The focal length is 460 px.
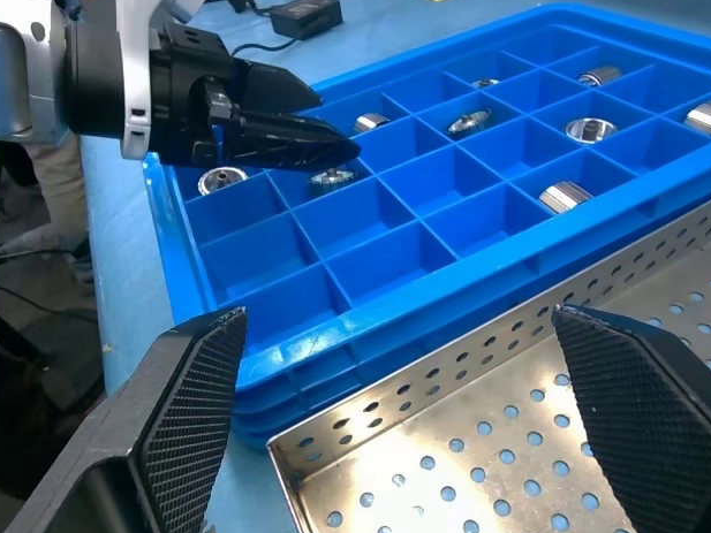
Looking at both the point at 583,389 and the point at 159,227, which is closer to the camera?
the point at 583,389

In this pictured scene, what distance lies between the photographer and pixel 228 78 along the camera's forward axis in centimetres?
21.6

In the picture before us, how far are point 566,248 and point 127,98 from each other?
20.7 centimetres

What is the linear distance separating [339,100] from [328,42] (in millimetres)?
299

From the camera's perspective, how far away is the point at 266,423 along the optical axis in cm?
19.0

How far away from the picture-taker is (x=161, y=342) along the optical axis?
2.96 inches

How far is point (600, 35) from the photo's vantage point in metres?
0.366

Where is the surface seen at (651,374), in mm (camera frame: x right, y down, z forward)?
(47, 17, 72)

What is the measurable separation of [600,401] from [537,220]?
0.605 ft

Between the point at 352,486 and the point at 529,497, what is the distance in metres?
0.072

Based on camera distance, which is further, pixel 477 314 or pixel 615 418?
pixel 477 314

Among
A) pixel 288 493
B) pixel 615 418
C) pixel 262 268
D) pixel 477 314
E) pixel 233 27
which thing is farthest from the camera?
pixel 233 27

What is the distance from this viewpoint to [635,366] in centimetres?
7.5

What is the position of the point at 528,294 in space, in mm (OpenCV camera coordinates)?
(83, 13, 220)

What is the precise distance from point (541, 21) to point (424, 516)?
407 millimetres

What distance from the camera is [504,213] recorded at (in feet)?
0.895

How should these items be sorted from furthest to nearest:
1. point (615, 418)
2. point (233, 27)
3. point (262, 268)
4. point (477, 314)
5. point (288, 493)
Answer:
point (233, 27) > point (262, 268) > point (477, 314) > point (288, 493) > point (615, 418)

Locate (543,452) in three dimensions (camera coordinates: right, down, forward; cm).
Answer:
(7.9, 7.9, 19.2)

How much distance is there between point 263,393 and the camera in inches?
6.98

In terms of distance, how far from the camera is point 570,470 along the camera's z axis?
185 millimetres

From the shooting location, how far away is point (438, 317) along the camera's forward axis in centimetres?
19.6

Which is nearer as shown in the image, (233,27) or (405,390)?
(405,390)

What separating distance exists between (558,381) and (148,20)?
24.1 centimetres
